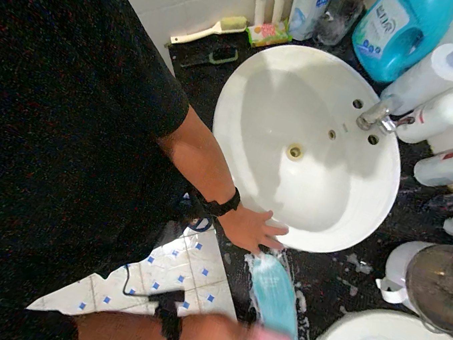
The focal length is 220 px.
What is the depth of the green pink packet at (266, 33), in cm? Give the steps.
Edges: (248, 37), (287, 31)
Physical size across the line of sight ≈ 11.2 cm
Size in pixels = √((287 - 248)² + (37 - 31)²) = 39 px
Depth = focal length × physical size / size in pixels = 220 × 11.2 / 39 = 63.2 cm
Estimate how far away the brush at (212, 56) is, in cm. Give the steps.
Edges: (180, 63), (238, 52)
Physical size across the line of sight ≈ 17.5 cm
Size in pixels = √((238 - 180)² + (63 - 52)²) = 59 px
Depth = focal length × physical size / size in pixels = 220 × 17.5 / 59 = 65.3 cm
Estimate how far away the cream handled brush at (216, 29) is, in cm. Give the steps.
Edges: (171, 36), (247, 22)
Physical size across the line of sight ≈ 21.9 cm
Size in pixels = √((247 - 171)² + (36 - 22)²) = 77 px
Depth = focal length × physical size / size in pixels = 220 × 21.9 / 77 = 62.6 cm
